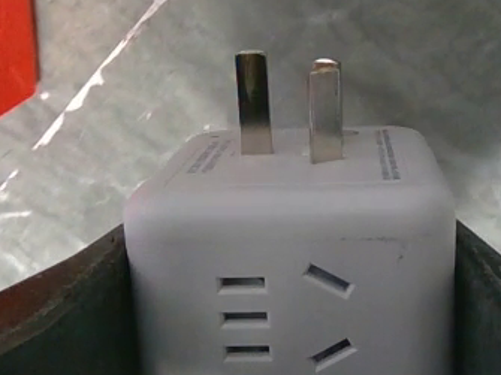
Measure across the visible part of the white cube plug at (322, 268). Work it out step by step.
Physical size ≈ 5.3 cm
Edge pixels: (132, 271), (452, 267)
Size in pixels = sqrt((452 - 132)^2 + (271 - 267)^2) = 320 px
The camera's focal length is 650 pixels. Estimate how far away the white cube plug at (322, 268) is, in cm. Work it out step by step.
Depth = focal length * physical size / size in pixels = 650 * 5.3 / 320 = 10.8 cm
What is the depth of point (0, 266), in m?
0.27
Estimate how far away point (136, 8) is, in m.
0.17
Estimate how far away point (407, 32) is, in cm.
15.1
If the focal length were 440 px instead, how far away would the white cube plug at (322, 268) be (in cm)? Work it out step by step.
Depth = focal length * physical size / size in pixels = 440 * 5.3 / 320 = 7.3 cm
